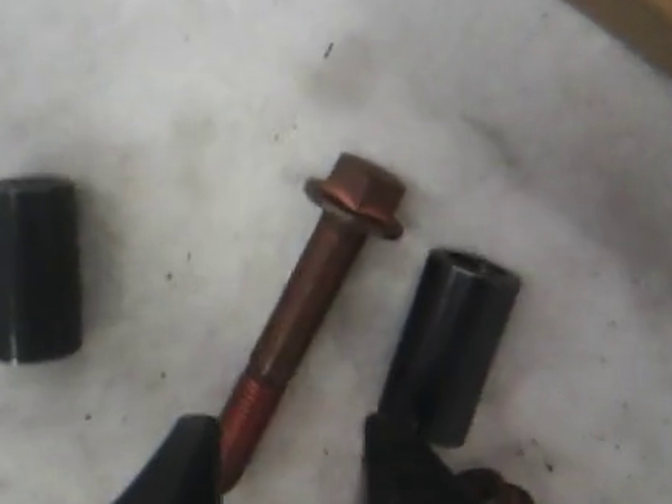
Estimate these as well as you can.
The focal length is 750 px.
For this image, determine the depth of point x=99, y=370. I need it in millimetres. 159 mm
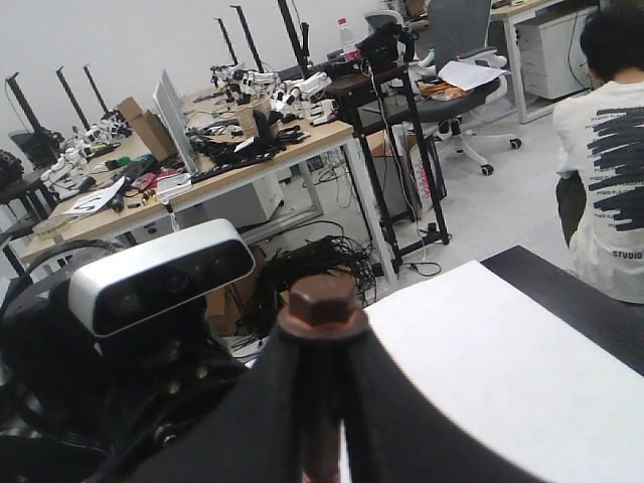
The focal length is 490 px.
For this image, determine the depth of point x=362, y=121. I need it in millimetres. 2065 mm
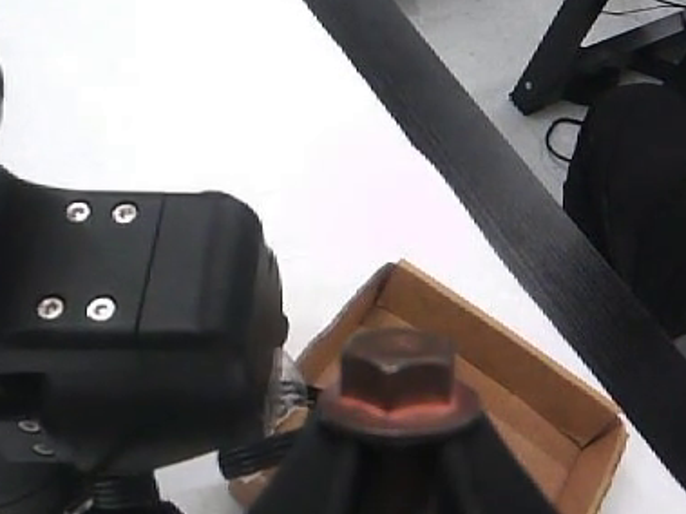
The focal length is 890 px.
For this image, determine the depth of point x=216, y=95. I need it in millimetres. 588 mm
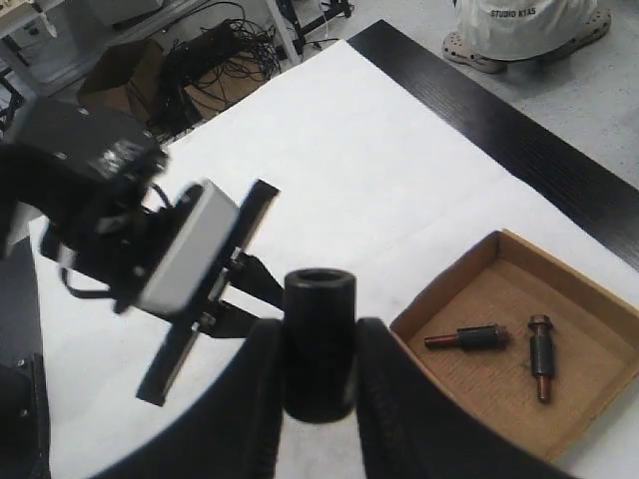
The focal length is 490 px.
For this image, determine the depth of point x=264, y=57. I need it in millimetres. 2050 mm
